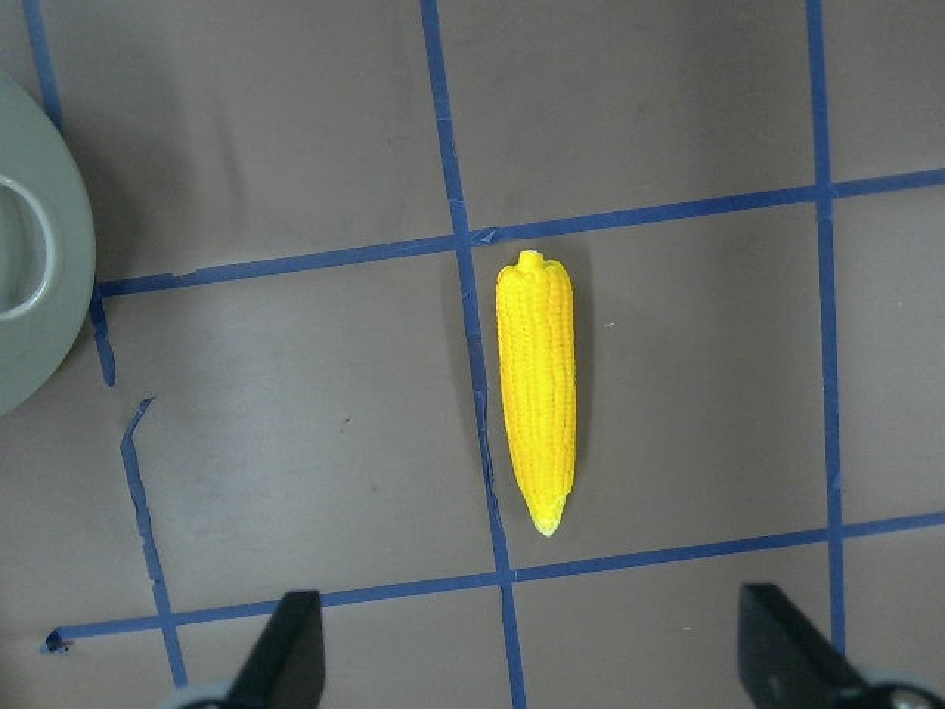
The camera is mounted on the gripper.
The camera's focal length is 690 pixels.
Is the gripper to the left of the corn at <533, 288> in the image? yes
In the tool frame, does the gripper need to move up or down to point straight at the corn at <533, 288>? up
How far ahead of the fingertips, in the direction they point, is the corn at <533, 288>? about 0.258 m
